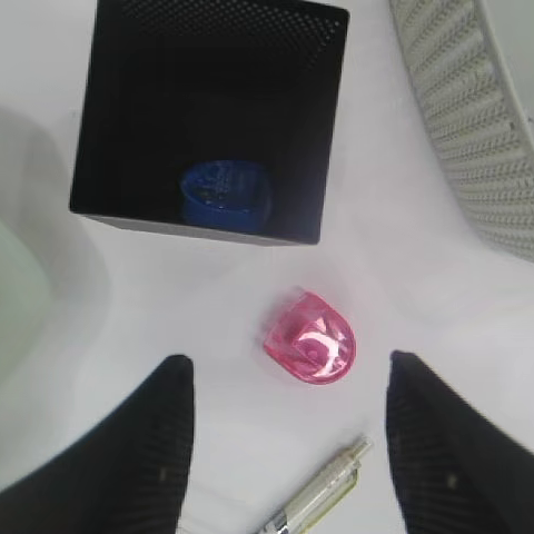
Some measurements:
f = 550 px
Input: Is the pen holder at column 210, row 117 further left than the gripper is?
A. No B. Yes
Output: B
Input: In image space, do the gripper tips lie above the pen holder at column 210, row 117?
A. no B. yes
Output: A
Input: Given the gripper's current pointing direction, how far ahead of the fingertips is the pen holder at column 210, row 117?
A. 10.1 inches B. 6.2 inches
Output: B
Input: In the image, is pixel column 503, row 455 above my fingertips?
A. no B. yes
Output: A
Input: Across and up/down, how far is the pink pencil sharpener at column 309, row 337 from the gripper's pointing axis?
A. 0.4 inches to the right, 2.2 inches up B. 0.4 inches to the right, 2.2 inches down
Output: B
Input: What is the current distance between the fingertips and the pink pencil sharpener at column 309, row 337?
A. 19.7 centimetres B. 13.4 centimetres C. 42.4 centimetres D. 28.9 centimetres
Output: B
